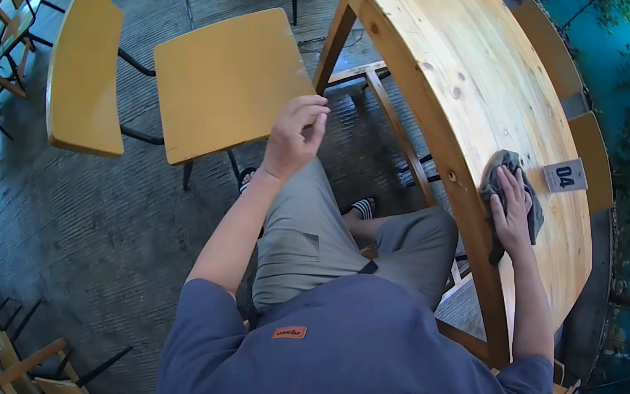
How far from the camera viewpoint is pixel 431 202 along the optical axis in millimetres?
1036

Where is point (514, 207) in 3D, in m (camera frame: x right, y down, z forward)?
(0.361, 0.026, 0.367)

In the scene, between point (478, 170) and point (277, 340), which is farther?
point (478, 170)

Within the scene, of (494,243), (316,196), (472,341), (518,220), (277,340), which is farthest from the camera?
(472,341)

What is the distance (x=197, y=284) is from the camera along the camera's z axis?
1.164ft

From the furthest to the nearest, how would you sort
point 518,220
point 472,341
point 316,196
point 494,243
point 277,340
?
point 472,341 → point 316,196 → point 494,243 → point 518,220 → point 277,340

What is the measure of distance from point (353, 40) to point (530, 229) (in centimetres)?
124.8

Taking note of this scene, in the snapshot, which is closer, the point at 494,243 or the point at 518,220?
the point at 518,220

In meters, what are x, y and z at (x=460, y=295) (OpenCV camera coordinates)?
(0.797, 0.558, 1.189)

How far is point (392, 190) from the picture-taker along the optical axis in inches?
44.89

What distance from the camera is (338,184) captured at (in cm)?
110.4

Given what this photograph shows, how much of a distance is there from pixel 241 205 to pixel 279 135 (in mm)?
129

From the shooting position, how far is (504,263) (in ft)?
1.280

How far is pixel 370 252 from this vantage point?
65.3 cm

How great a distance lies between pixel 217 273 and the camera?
1.237 feet

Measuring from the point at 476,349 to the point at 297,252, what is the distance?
0.684 meters

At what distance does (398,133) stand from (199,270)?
94.7cm

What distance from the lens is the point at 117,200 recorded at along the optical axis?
0.934 metres

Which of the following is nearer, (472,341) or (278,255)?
(278,255)

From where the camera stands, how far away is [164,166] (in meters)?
0.974

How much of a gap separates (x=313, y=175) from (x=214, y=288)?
1.080ft

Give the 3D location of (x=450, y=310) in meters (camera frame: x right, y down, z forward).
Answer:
(0.733, 0.633, 1.175)

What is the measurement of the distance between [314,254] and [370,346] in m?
0.271
